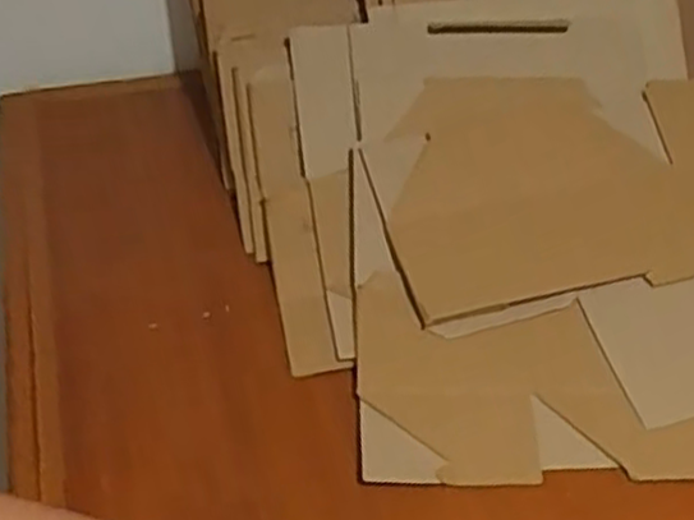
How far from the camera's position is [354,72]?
31.99 inches

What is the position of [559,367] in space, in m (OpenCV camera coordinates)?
(0.164, 0.083, 0.688)

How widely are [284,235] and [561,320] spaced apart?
24.2cm

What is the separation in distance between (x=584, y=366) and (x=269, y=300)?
0.857 feet

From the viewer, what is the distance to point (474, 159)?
2.571 ft

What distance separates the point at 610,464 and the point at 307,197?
33.6 centimetres

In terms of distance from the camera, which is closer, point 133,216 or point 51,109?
point 133,216

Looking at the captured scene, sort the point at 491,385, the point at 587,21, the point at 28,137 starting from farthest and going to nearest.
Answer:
1. the point at 28,137
2. the point at 587,21
3. the point at 491,385

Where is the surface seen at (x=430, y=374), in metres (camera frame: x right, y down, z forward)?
(0.063, 0.087, 0.683)

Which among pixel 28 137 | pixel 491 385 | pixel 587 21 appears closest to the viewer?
pixel 491 385

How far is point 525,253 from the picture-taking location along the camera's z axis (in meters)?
0.740

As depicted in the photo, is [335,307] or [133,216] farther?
[133,216]

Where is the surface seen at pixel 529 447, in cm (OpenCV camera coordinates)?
(13.2, 13.6, 63.9)

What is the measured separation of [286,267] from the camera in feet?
2.532

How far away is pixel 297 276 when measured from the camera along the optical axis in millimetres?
765

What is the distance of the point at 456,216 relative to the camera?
755mm

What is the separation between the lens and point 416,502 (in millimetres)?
626

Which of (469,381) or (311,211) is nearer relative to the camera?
(469,381)

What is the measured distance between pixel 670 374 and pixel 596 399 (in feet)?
0.206

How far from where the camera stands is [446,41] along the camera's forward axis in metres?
0.822

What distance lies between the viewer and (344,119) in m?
0.798

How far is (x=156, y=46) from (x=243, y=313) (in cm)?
57.3

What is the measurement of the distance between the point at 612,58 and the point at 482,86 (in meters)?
0.124
